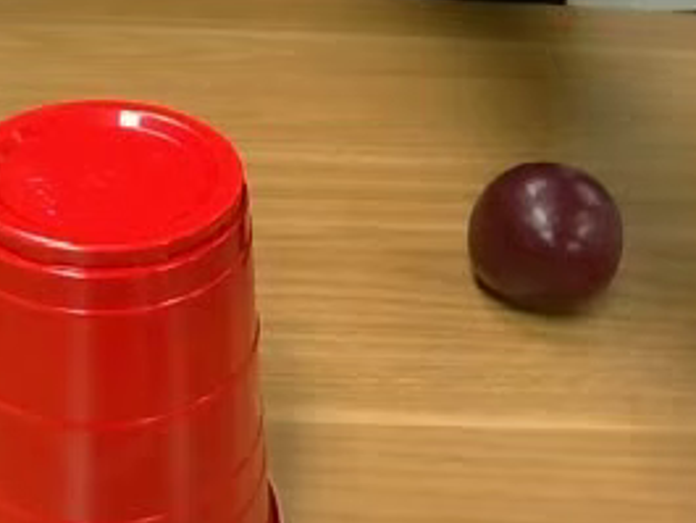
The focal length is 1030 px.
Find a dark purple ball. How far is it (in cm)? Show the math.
Location: (544, 232)
Edges: (468, 237), (621, 237)
Size in pixels = 621 - 468 = 153 px
Actual size ≈ 5.2 cm
Distance from the camera = focal length * actual size / size in pixels = 1030 * 5.2 / 153 = 35.0 cm
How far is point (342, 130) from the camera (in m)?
0.474
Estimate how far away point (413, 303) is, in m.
0.370
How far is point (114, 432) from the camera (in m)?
0.212
